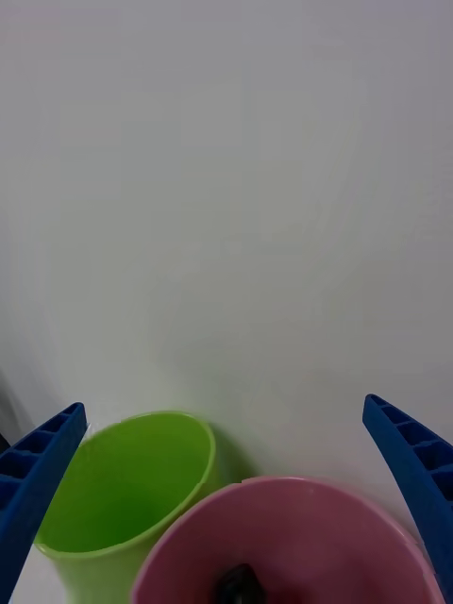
distance camera to the spot at column 191, row 158 = 25.4 cm
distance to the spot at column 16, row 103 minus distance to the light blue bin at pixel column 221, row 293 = No light blue bin visible
pink bin position in the image = column 283, row 537
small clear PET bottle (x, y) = No small clear PET bottle visible
lime green bin position in the image = column 126, row 492
the spot at column 391, row 42 or the spot at column 29, row 201 nearer camera = The spot at column 391, row 42
